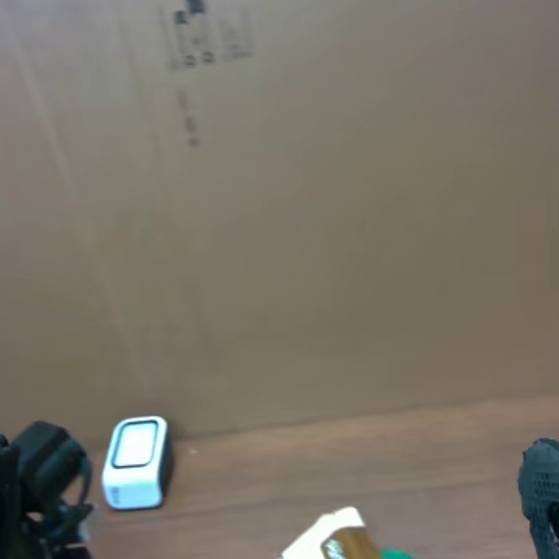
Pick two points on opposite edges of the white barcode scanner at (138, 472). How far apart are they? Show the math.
True size ≈ 14.1 cm
Endpoints: (138, 418), (138, 508)
Size in the image = 508 - 418 = 90 px
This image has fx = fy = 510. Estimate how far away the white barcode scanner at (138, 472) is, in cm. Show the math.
Distance = focal length · true size / size in the image = 510 · 14.1 / 90 = 79.9 cm
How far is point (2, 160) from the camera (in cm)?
70.5
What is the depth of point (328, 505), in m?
0.744
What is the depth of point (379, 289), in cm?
78.0
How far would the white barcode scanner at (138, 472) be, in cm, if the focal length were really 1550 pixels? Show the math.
Distance = focal length · true size / size in the image = 1550 · 14.1 / 90 = 242.8 cm
